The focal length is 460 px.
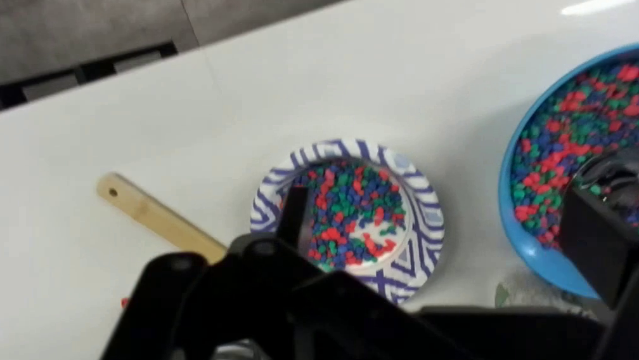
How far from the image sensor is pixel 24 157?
1.348ft

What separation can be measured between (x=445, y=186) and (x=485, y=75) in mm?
93

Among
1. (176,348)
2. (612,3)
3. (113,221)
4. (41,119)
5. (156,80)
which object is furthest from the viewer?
(113,221)

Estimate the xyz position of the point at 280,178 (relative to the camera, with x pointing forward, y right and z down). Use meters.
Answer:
(0.349, -0.029, -0.002)

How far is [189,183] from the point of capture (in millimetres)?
402

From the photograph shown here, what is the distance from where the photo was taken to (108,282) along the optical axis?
0.452 m

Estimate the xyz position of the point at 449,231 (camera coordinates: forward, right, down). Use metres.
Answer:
(0.386, 0.109, 0.043)

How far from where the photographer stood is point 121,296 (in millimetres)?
457

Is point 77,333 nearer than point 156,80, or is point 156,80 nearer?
point 156,80

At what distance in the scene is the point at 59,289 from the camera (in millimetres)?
463

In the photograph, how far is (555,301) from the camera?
0.344 m

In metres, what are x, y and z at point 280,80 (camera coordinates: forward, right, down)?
(0.357, -0.030, -0.076)

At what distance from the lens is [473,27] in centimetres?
32.3

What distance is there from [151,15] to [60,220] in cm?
89.1

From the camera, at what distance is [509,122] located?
1.134 feet

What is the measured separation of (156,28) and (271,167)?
0.962m

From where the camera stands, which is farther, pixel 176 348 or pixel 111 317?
pixel 111 317

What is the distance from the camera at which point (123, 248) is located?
0.436 metres

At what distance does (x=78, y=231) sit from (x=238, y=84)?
0.679ft

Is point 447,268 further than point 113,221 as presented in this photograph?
No

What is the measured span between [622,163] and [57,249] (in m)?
0.475

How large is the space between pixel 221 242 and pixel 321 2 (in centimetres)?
85.5

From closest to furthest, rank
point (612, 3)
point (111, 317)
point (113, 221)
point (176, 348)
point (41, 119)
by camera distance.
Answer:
point (176, 348) < point (612, 3) < point (41, 119) < point (113, 221) < point (111, 317)
